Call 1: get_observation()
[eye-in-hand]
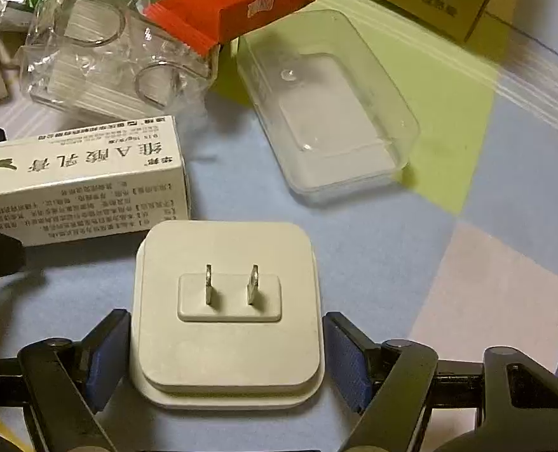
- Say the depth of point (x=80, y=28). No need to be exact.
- Roughly 170 millimetres.
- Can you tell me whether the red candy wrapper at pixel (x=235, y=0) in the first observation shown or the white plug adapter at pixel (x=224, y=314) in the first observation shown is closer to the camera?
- The white plug adapter.
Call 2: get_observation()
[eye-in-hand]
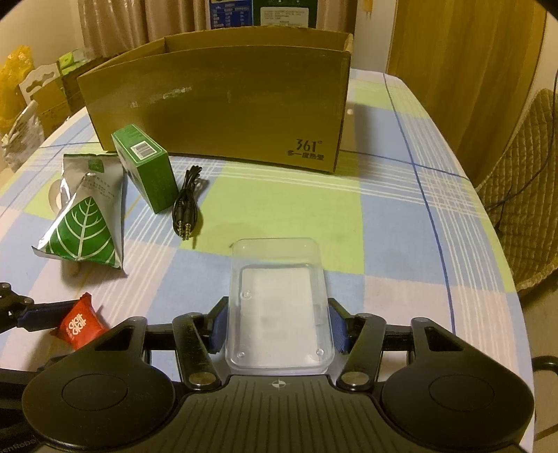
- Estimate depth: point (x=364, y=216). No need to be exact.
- Roughly 224 millimetres.
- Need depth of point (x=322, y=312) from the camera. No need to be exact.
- Roughly 141 millimetres.
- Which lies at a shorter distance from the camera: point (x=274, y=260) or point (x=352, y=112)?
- Point (x=274, y=260).
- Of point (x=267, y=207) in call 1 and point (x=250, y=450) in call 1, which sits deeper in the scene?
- Point (x=267, y=207) in call 1.
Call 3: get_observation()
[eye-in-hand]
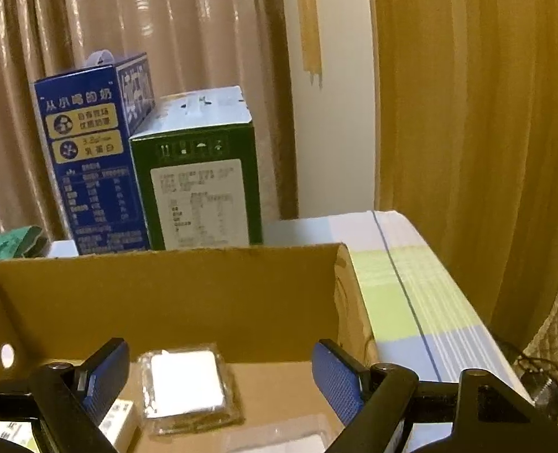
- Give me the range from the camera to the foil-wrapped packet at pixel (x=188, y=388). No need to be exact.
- Roughly 309 millimetres.
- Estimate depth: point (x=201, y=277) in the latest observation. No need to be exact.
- Roughly 322 millimetres.
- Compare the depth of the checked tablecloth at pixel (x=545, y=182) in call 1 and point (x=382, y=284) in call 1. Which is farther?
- The checked tablecloth at pixel (x=545, y=182) in call 1.
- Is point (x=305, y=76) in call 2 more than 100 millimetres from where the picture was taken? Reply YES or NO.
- YES.
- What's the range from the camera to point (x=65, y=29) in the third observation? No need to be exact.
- Roughly 1160 millimetres.
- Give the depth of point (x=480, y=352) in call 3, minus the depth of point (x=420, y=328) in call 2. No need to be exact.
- 288 millimetres.
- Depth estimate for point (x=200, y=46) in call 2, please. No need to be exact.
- Roughly 339 millimetres.
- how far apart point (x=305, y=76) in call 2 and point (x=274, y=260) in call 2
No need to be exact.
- Roughly 153 millimetres.
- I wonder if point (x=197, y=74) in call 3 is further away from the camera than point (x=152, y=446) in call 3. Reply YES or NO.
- YES.
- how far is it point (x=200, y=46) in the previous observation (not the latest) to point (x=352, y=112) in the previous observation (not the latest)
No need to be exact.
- Roughly 284 millimetres.
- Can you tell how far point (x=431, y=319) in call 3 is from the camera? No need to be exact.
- Roughly 418 millimetres.
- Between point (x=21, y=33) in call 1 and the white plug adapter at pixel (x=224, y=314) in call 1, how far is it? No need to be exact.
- Roughly 179 millimetres.
